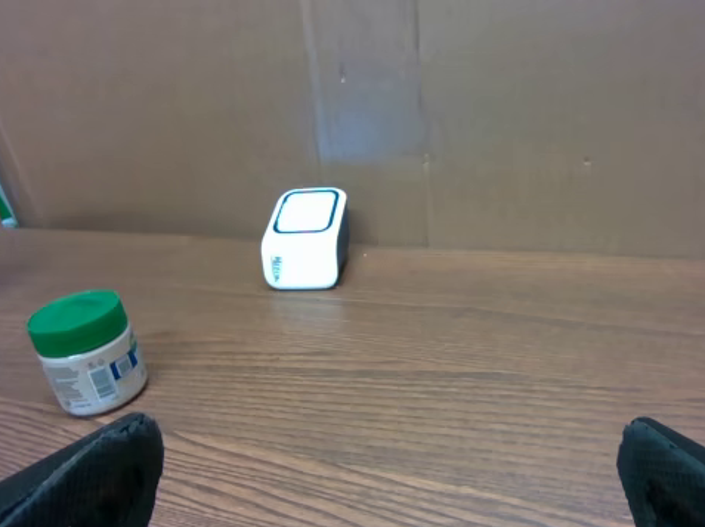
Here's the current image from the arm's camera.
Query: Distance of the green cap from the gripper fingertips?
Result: About 36.4 cm.
